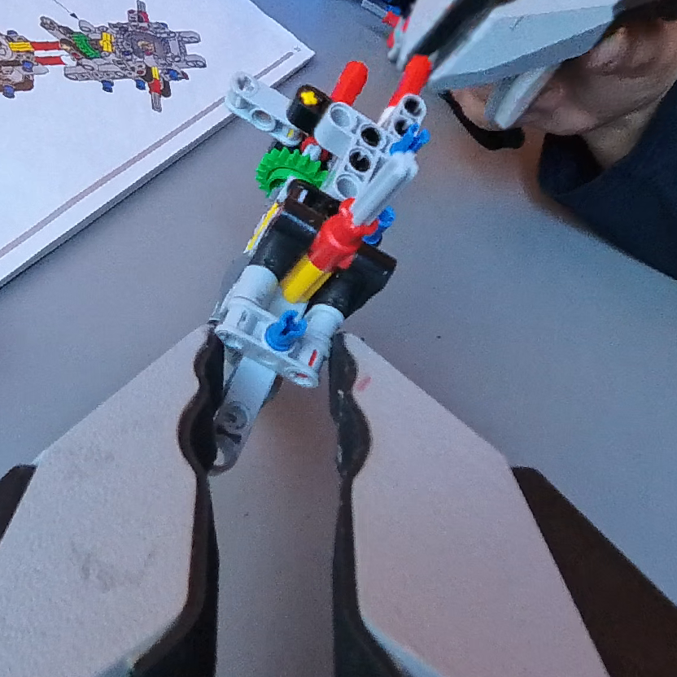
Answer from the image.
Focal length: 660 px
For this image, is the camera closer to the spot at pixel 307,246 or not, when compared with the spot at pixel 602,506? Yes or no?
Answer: Yes.
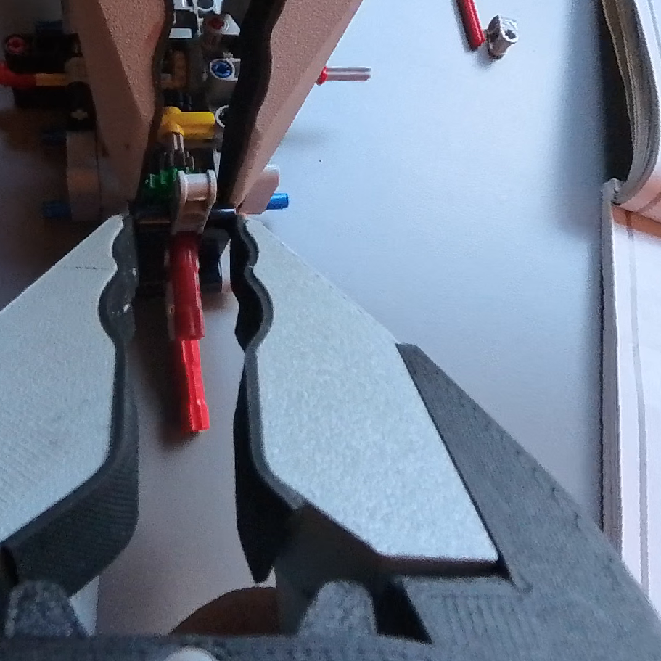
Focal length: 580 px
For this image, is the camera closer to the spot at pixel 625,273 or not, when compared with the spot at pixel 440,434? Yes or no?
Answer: No.
